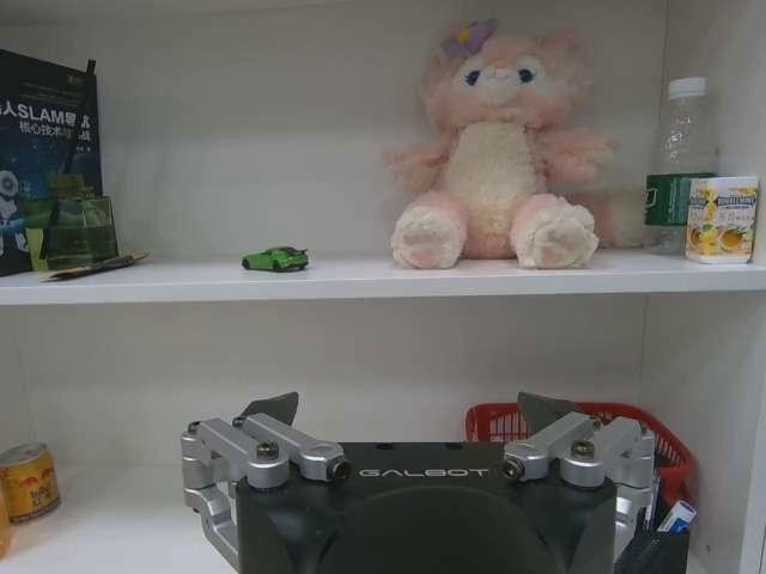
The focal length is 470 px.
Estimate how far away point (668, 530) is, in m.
0.428
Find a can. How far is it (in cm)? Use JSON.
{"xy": [26, 482], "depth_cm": 63.0}
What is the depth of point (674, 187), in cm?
47.8
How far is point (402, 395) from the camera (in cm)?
71.1
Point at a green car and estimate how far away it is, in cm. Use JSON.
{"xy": [277, 258], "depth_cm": 48.7}
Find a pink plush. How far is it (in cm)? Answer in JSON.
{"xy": [497, 148], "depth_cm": 50.8}
